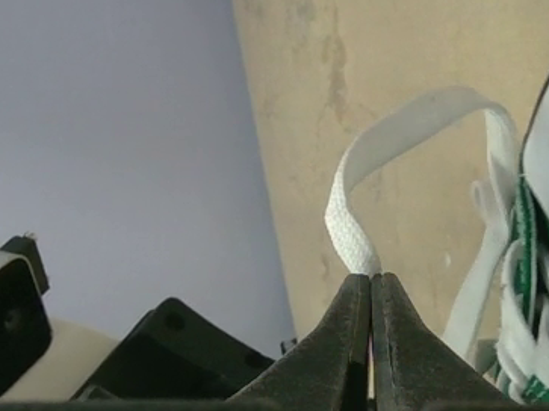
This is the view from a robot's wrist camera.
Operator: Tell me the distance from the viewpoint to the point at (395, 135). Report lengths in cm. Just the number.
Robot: 15.5
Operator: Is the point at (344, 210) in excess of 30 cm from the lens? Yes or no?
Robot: No.
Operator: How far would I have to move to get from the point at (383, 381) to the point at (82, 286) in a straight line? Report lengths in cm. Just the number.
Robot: 68.2
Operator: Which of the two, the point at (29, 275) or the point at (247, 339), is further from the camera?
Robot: point at (247, 339)
